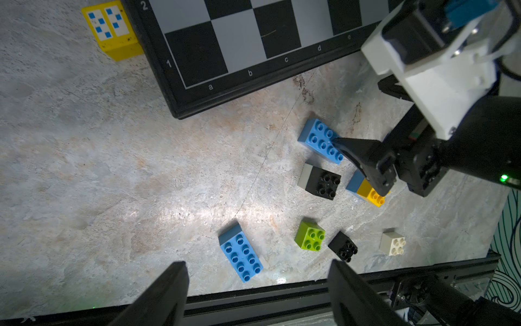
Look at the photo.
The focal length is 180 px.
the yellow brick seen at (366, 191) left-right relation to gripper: Right
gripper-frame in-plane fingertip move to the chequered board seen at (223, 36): Left by 2.9 cm and up by 11.0 cm
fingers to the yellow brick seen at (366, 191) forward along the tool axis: 14.9 cm
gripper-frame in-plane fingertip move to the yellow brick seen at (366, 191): Right by 15.2 cm and down by 5.6 cm
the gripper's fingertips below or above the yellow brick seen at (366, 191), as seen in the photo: Below
